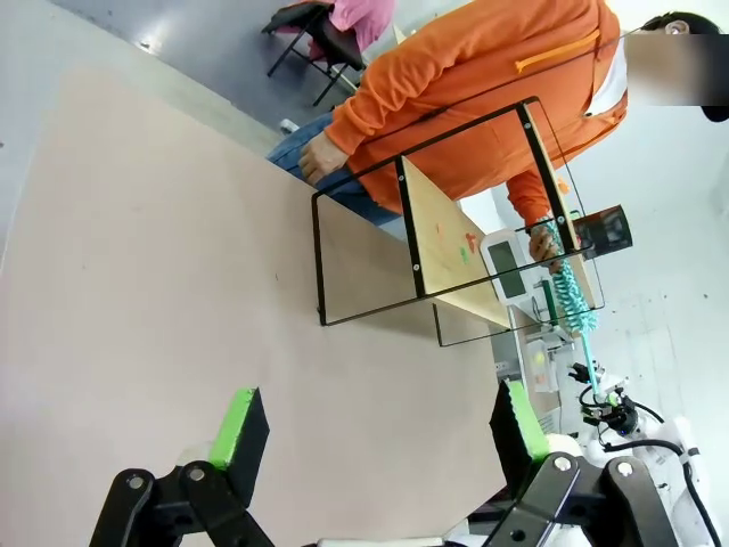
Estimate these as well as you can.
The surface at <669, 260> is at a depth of 3.272 m.
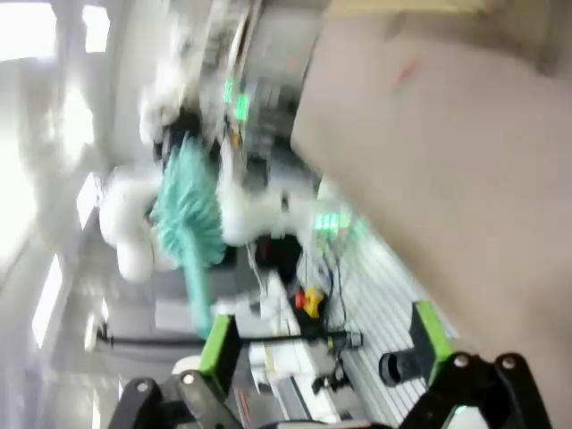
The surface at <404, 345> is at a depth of 0.691 m.
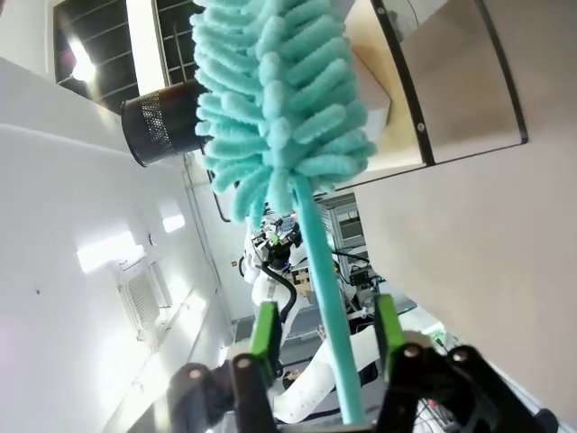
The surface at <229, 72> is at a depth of 0.151 m.
